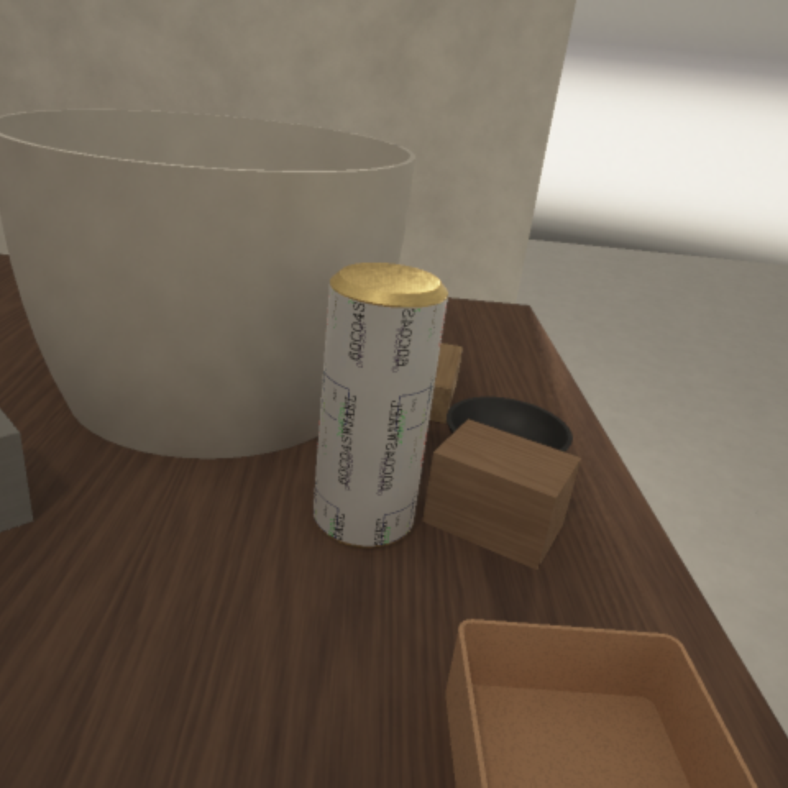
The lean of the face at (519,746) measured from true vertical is 90 degrees.
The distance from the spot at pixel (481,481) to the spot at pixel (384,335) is 9.9 cm.
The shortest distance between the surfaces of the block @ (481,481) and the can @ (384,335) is 0.6 cm.
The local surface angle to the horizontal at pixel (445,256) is 90 degrees.
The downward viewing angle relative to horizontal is 26 degrees.
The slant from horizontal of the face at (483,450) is 0 degrees.
